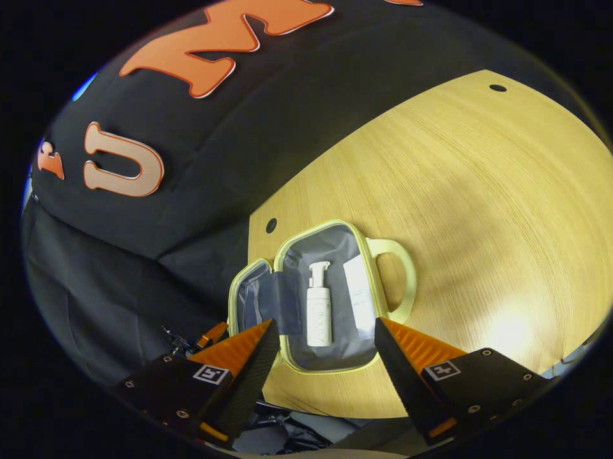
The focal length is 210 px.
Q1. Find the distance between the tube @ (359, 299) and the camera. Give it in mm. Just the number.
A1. 308

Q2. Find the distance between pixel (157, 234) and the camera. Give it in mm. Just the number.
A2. 590

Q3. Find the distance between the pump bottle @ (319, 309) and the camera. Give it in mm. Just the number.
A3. 343

